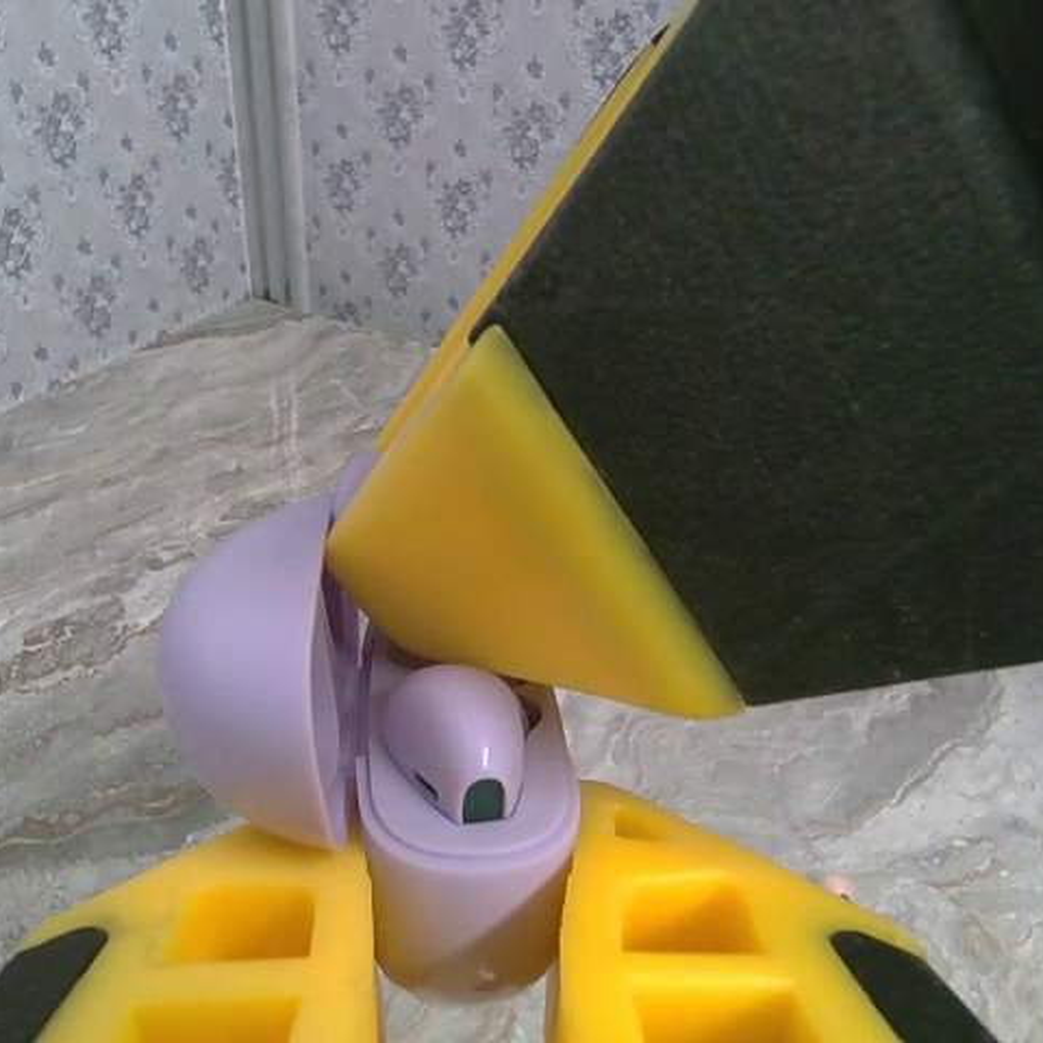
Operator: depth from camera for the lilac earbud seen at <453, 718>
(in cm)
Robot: 7.2 centimeters
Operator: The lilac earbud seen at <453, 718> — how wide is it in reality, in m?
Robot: 0.012 meters
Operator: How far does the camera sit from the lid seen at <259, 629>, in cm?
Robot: 6.4 centimeters
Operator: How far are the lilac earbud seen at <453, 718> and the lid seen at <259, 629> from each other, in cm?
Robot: 1.9 centimeters
